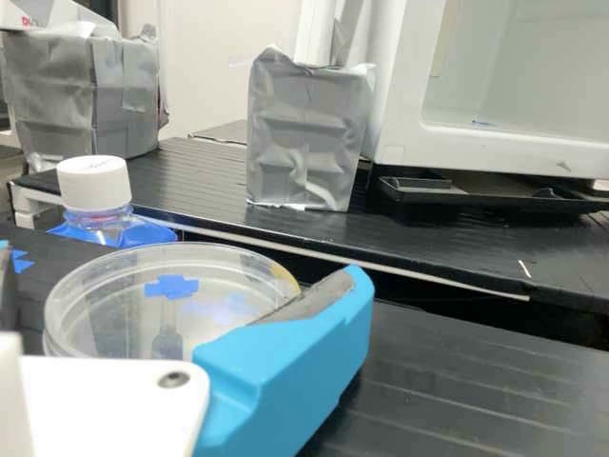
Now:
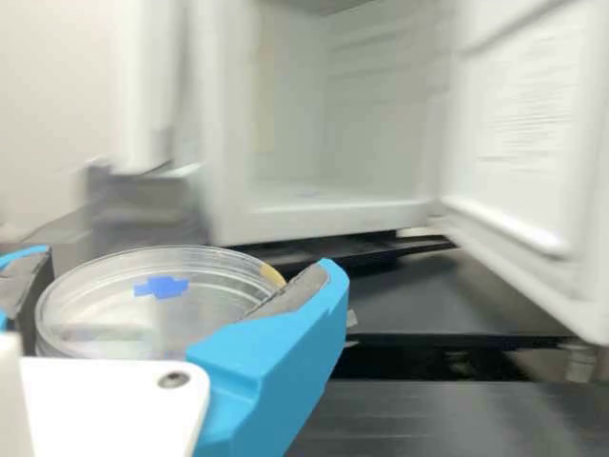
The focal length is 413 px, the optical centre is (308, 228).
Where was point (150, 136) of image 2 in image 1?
[334, 26]
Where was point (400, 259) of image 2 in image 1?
[585, 216]
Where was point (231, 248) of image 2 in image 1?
[391, 167]
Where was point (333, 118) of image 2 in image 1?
[522, 35]
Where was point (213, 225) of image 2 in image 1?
[379, 140]
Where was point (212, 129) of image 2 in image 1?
[401, 23]
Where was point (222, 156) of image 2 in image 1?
[405, 58]
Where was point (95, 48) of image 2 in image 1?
out of view
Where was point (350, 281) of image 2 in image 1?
[522, 229]
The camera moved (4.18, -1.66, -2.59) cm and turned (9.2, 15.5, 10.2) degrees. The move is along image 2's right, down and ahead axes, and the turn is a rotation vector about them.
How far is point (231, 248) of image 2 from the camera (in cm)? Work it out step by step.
In image 1: (391, 167)
Lens distortion: small
With the camera's turn undone = (391, 167) rotated by (-9.2, -15.5, -10.2) degrees = (272, 231)
Parallax in x = 272 - 231 = 41 px
Pixels from centre = 272 - 308 = -36 px
Depth = (focal length * move right - pixels from centre * move ahead) / parallax = (413 * 4.18 - (-36) * (-2.59)) / 41 = (1726.34 - 93.24) / 41 = 1633.1 / 41 = 39.8 cm
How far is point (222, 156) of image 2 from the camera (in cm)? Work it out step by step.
In image 1: (405, 58)
Lens distortion: small
With the camera's turn undone = (405, 58) rotated by (-9.2, -15.5, -10.2) degrees = (266, 130)
Parallax in x = 266 - 222 = 44 px
Pixels from centre = 266 - 308 = -42 px
Depth = (focal length * move right - pixels from centre * move ahead) / parallax = (413 * 4.18 - (-42) * (-2.59)) / 44 = (1726.34 - 108.78) / 44 = 1617.56 / 44 = 36.8 cm
